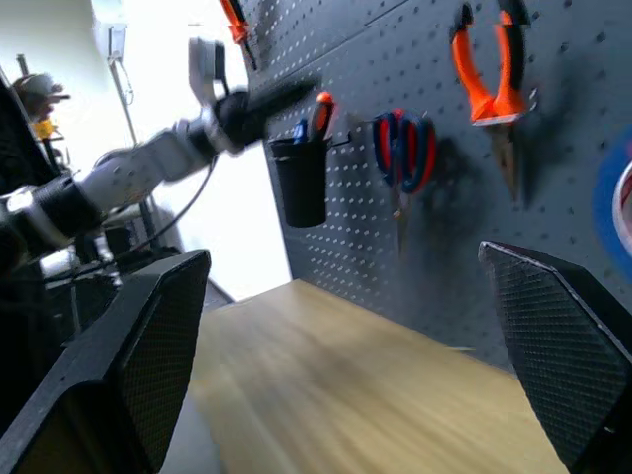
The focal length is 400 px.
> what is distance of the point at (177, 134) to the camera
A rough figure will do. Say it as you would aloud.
Forty-three centimetres.
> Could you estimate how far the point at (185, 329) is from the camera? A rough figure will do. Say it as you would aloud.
Eight centimetres.
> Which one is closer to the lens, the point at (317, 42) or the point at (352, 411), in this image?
The point at (352, 411).
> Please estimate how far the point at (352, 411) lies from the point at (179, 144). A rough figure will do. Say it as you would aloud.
Thirty-four centimetres.
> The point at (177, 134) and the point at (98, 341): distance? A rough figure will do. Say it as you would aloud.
Forty-one centimetres.
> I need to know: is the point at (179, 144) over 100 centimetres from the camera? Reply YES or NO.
NO.
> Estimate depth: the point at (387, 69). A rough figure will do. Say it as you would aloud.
Forty-four centimetres.
